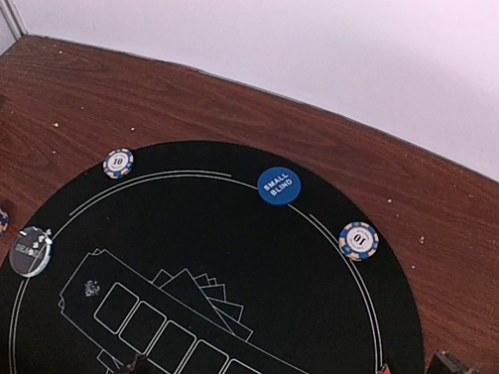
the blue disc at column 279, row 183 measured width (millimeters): 48
